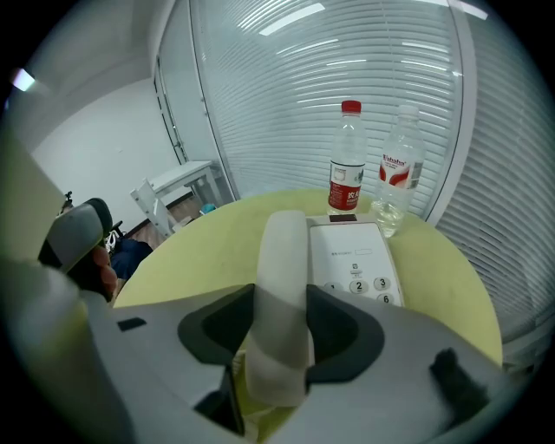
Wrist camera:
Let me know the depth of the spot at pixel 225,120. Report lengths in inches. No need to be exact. Somewhere near 24 in.
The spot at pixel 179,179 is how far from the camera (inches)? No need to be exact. The spot at pixel 179,179 sits about 31 in away.
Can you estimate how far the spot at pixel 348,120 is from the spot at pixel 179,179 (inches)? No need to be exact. Around 42 in.
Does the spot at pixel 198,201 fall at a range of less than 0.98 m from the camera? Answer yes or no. No
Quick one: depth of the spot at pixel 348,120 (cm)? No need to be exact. Roughly 17 cm from the viewpoint.
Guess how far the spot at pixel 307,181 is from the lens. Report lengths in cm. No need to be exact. It's roughly 51 cm from the lens.
